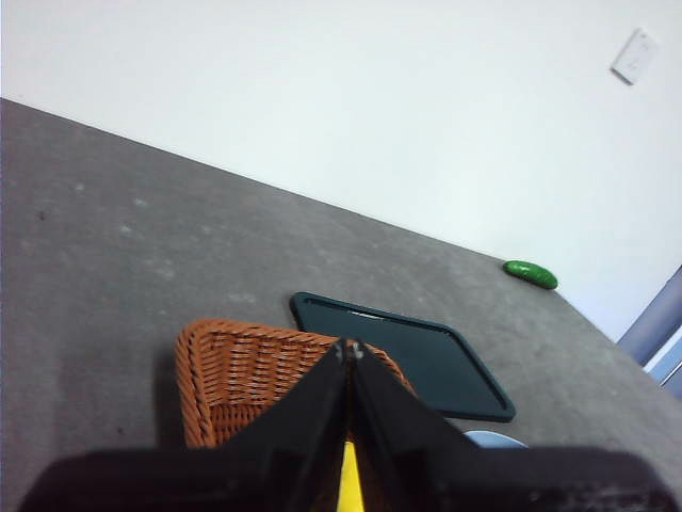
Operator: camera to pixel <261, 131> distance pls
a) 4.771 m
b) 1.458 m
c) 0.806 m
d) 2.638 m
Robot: c)
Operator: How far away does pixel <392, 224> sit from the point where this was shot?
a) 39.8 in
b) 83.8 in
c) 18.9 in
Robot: a)
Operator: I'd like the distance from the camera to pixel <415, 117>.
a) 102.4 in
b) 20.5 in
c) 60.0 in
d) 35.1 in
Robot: d)
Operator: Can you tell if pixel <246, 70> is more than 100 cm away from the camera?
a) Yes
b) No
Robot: b)
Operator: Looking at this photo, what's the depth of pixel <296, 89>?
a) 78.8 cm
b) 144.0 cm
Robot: a)
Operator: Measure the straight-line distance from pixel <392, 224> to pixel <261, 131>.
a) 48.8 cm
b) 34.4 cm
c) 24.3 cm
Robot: b)
